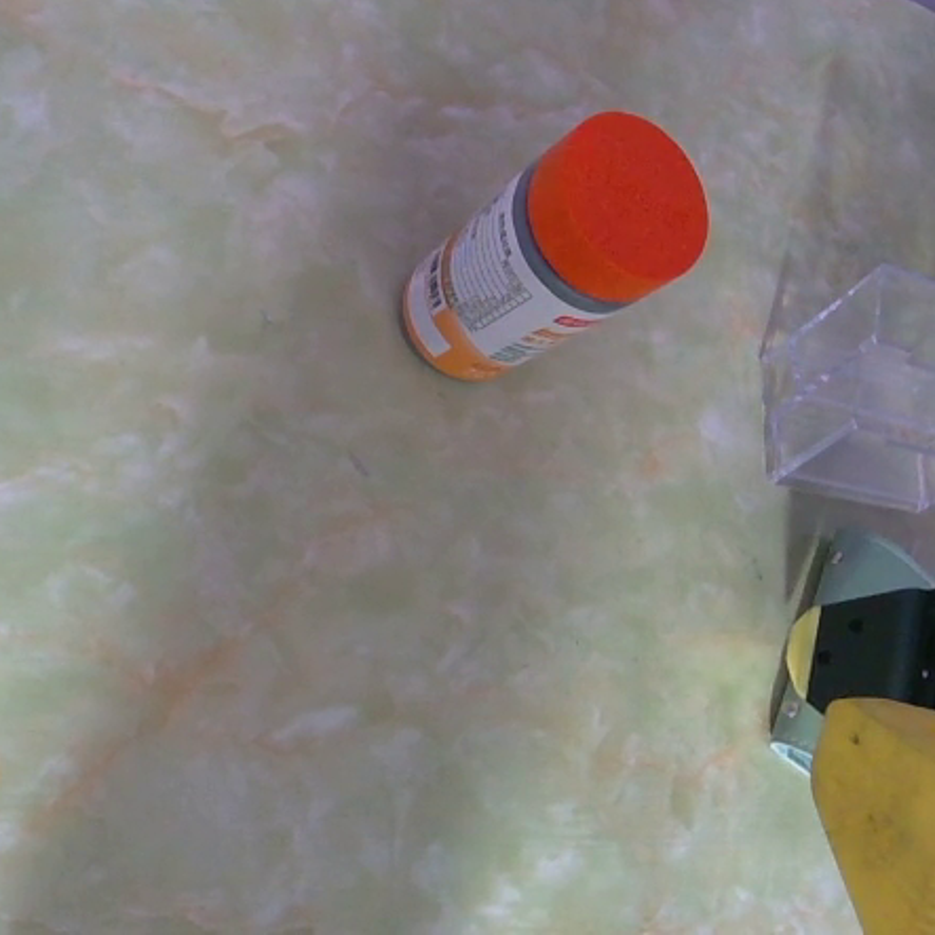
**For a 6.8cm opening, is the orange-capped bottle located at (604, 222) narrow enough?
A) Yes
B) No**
A) Yes

